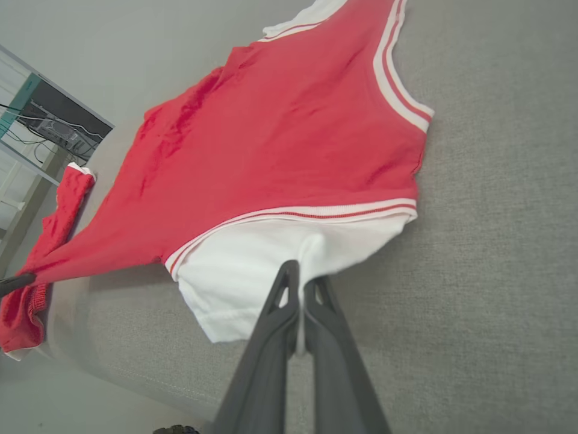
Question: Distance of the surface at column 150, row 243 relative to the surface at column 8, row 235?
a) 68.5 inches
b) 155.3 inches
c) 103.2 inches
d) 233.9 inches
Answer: c

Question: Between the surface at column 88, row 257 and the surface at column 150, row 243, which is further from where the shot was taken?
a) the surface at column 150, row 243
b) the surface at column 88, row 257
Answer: b

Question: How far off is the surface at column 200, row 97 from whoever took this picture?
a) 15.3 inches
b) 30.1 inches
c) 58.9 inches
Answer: a

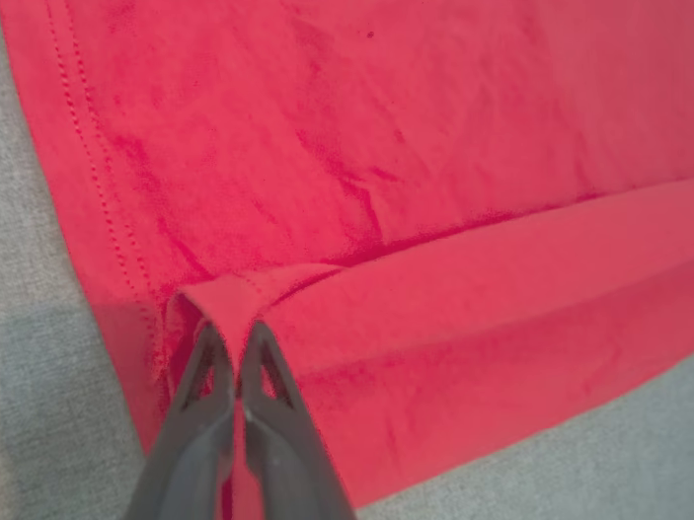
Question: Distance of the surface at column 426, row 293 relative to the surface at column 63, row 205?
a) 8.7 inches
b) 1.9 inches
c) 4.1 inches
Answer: c

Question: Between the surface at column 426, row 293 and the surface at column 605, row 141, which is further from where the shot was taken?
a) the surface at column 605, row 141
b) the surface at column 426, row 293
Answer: a

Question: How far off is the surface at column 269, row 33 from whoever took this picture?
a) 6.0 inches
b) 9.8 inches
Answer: a

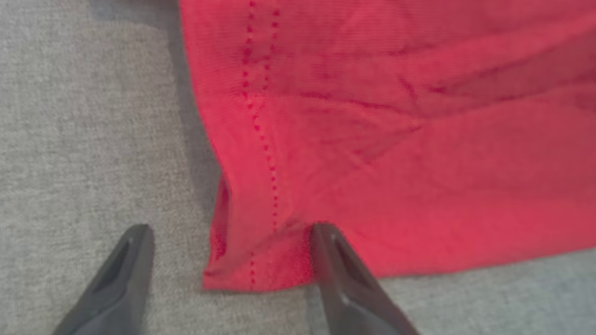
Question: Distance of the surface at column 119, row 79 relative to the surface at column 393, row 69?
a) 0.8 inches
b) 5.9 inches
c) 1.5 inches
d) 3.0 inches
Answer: d

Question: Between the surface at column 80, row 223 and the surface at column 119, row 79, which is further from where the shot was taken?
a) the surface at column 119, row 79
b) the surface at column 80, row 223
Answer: a

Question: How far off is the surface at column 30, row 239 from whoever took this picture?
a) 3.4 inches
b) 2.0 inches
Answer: a

